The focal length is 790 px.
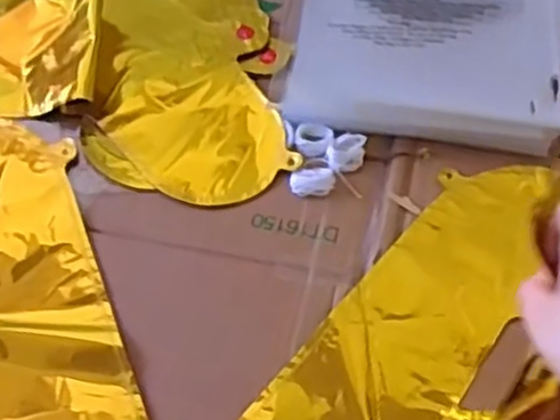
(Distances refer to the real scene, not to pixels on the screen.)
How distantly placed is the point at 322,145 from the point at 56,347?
24.5 centimetres

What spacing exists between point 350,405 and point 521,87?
28.3cm

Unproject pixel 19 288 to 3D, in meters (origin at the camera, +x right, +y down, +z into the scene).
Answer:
(-0.181, 0.056, 0.552)

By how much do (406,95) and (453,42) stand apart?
0.060 meters

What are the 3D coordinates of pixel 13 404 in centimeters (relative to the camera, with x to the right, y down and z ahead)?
(-17.3, 12.7, 50.4)

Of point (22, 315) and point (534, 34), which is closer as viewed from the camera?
point (22, 315)

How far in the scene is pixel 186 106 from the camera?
2.077 ft

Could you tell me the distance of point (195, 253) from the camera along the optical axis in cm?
56.8

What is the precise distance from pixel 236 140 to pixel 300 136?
49mm

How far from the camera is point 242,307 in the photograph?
1.768ft

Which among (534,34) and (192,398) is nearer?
(192,398)

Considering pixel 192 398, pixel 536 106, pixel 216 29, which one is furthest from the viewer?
pixel 216 29

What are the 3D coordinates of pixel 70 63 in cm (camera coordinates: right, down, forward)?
(-16.6, -11.3, 65.0)

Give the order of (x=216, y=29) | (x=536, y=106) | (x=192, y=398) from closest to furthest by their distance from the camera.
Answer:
(x=192, y=398), (x=536, y=106), (x=216, y=29)

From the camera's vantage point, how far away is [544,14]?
0.649m

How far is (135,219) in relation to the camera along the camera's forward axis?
0.585m

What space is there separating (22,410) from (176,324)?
113 mm

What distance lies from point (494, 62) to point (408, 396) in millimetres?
280

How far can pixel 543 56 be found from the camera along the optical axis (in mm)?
623

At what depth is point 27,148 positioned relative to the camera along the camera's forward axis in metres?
0.625

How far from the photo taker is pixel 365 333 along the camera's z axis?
522mm

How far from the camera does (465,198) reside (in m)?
0.578
